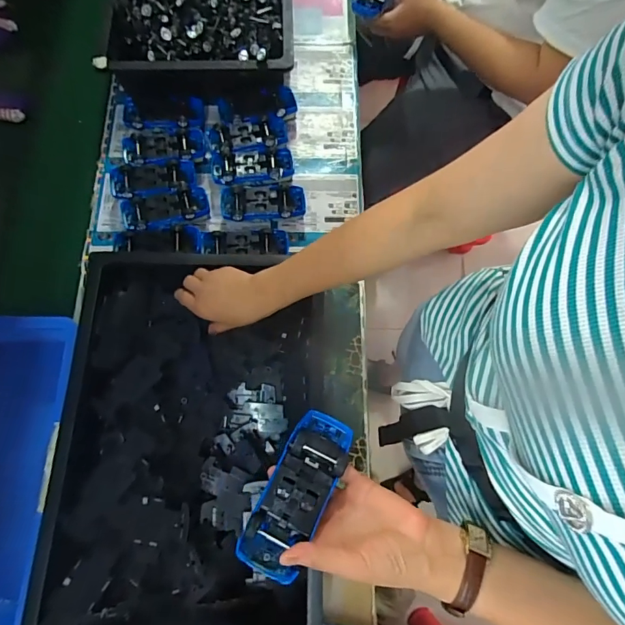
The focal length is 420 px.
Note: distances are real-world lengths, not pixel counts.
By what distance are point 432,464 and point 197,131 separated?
2.012 ft

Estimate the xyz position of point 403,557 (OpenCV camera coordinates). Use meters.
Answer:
(0.068, 0.183, 0.311)

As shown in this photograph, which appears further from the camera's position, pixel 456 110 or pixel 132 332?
pixel 456 110

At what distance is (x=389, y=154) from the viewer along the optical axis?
87.8cm

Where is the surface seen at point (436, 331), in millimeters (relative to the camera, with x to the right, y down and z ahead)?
(126, 19, 425)

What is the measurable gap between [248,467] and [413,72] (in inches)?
31.80

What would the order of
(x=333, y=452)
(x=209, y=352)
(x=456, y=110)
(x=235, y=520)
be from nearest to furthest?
(x=333, y=452), (x=235, y=520), (x=209, y=352), (x=456, y=110)

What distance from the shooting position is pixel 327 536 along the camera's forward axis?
1.125 ft

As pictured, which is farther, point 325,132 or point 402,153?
point 402,153

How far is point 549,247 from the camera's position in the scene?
0.25 metres

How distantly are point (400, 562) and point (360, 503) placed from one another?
2.31 inches

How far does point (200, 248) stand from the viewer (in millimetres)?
647

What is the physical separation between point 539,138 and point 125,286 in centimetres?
51.3

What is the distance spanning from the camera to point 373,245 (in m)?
0.43

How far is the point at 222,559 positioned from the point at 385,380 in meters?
0.84

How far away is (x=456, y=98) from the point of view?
82.9 centimetres

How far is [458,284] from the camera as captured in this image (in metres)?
0.45

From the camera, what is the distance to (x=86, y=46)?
0.78 m

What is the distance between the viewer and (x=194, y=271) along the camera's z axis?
559 millimetres

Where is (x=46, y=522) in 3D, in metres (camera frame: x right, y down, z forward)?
(-0.312, 0.246, 0.488)

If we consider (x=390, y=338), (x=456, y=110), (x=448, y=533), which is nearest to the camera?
(x=448, y=533)

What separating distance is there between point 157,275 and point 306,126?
14.69 inches

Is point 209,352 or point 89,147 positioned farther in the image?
point 89,147
